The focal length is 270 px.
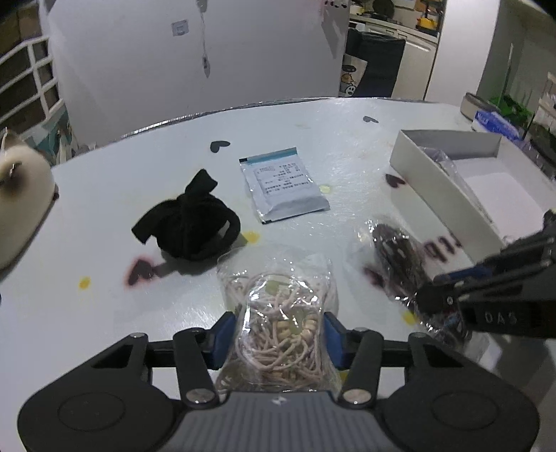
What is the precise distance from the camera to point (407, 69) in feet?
5.78

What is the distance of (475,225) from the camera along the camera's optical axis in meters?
0.21

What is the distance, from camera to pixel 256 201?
0.26 m

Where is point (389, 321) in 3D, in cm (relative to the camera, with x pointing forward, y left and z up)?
(18.0, -8.5, -7.1)

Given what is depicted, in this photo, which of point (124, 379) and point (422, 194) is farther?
point (422, 194)

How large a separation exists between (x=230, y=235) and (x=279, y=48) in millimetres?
973

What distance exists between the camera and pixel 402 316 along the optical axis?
7.21 inches

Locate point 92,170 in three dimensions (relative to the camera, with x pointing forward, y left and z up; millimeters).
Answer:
(308, 263, 87)

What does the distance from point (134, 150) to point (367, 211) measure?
32.1cm

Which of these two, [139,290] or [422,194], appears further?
[422,194]

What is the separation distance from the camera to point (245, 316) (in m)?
0.14

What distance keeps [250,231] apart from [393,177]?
0.626 feet

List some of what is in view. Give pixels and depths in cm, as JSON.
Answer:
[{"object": "silver-white pouch", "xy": [283, 189], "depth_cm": 26.2}, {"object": "black fabric scrunchie", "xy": [188, 224], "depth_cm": 19.4}]

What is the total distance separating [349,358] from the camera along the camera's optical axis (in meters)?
0.09

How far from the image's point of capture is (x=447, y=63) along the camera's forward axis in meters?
1.35

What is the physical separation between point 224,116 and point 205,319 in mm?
328

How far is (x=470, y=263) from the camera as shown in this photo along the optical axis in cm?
22.0

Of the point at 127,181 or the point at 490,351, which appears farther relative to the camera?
the point at 127,181
